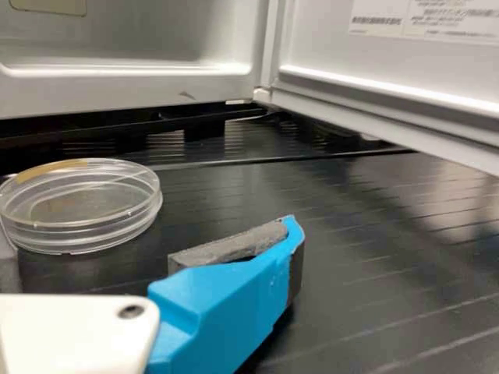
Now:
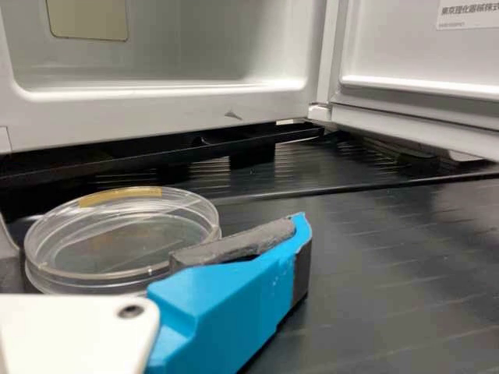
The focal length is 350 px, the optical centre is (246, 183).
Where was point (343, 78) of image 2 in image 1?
[281, 67]
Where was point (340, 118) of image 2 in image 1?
[279, 101]
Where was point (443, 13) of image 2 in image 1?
[353, 21]
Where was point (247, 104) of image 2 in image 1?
[199, 85]
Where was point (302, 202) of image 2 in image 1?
[240, 170]
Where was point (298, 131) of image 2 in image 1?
[244, 110]
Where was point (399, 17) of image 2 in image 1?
[325, 20]
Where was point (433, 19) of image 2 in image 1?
[349, 25]
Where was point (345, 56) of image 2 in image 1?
[283, 48]
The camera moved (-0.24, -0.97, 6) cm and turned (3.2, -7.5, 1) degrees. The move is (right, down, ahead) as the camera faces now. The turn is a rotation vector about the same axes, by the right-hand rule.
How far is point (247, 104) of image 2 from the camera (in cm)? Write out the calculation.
Same point in image 1: (199, 85)
Lens distortion: small
With the camera's turn undone = (199, 85) rotated by (-3.2, 7.5, -1) degrees = (244, 107)
Parallax in x = 244 - 247 = -3 px, too small to triangulate
Estimated depth ≈ 33.9 cm
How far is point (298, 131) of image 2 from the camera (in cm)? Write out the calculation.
Same point in image 1: (244, 110)
Lens distortion: small
With the camera's turn undone = (244, 110) rotated by (-3.2, 7.5, -1) degrees = (289, 129)
Parallax in x = 289 - 298 = -9 px, too small to triangulate
Estimated depth ≈ 38.2 cm
